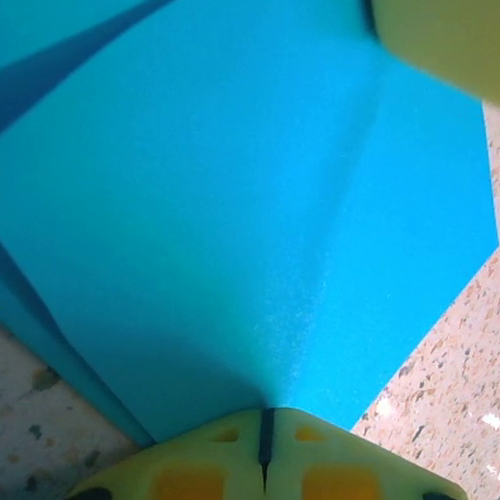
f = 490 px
I need to know whether the sharply focused blue paper at (242,208) is less than 2cm from the hand's fingertips.
(A) Yes
(B) No
(B)
